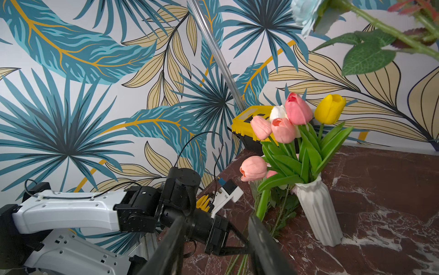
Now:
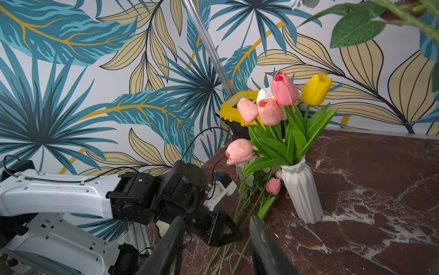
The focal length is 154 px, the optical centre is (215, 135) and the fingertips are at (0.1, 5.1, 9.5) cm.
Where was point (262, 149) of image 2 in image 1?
[276, 166]
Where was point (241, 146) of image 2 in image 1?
[255, 163]
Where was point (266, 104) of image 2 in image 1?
[280, 123]
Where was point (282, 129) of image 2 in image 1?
[295, 146]
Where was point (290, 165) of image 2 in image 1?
[305, 183]
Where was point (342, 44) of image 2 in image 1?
[353, 72]
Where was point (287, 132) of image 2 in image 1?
[301, 150]
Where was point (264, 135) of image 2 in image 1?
[278, 153]
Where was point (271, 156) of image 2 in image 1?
[285, 173]
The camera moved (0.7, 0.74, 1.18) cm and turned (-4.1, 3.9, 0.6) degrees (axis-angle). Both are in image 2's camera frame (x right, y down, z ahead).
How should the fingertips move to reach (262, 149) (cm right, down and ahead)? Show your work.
Match in image 1: (276, 166)
Lens distortion: small
With the camera's turn undone = (276, 166) rotated by (4.1, -3.9, -0.6) degrees = (264, 154)
Disparity in y = 154 − 149 = 5 px, too small to triangulate
Depth by eye ≈ 27.6 cm
Right of the camera ≈ 8.3 cm
Down from the camera ≈ 2.3 cm
Offset = (right, down, depth) − fingertips = (8.3, 2.3, 27.6) − (0.1, 5.1, 9.5) = (8.2, -2.8, 18.1) cm
Would the fingertips close on that exact spot? no
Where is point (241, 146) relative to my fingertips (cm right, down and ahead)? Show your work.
Match in image 1: (255, 163)
Lens distortion: small
With the camera's turn undone = (255, 163) rotated by (4.1, -3.9, -0.6) degrees = (244, 151)
Disparity in y = 151 − 146 = 5 px, too small to triangulate
Depth by eye ≈ 22.9 cm
Right of the camera = (x − centre x) × depth / focal length = (241 − 215) × 22.9 / 154 = 3.9 cm
Down from the camera = (y − centre y) × depth / focal length = (146 − 135) × 22.9 / 154 = 1.6 cm
Offset = (right, down, depth) − fingertips = (3.9, 1.6, 22.9) − (0.1, 5.1, 9.5) = (3.8, -3.5, 13.4) cm
Would the fingertips close on that exact spot? no
